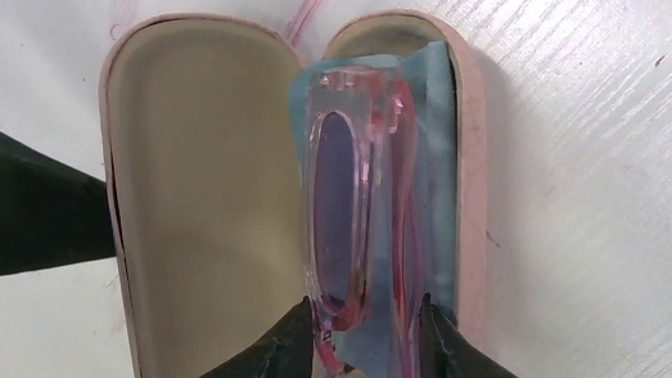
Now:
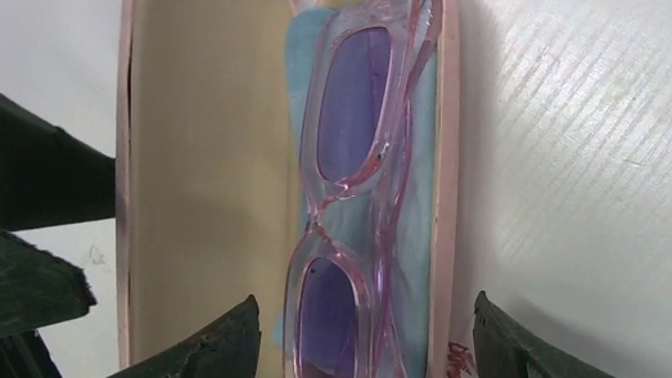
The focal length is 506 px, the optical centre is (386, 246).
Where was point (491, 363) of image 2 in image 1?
on the gripper
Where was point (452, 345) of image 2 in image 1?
out of view
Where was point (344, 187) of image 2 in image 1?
moved
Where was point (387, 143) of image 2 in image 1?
moved
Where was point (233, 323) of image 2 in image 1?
on the gripper
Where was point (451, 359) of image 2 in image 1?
out of view
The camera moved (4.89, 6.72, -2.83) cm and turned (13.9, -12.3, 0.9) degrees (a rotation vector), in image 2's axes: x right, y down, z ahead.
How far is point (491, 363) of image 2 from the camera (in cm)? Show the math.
Same point in image 1: it moves with the camera, so can't triangulate
Depth by eye ≈ 12.5 cm
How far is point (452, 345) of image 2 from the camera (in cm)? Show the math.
Same point in image 1: out of view, so can't triangulate
Depth by eye ≈ 17.4 cm
